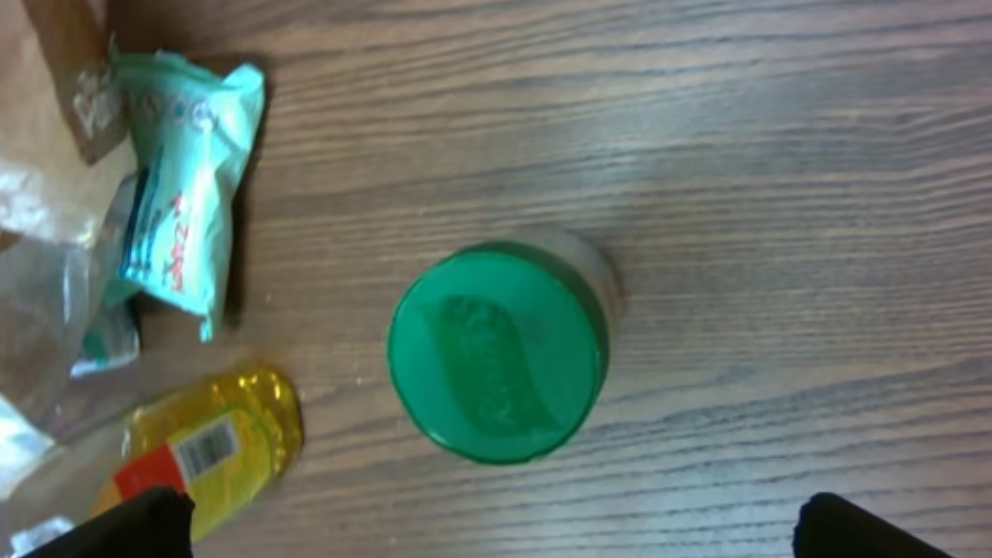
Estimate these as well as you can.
Which side of the image would the round container at (502,333) move toward on its way to the teal packet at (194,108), the left or the right?
1: right
2: left
2
Which way does the round container at (502,333) have to go in the picture to reach the teal packet? Up or down?
1: up
2: down
1
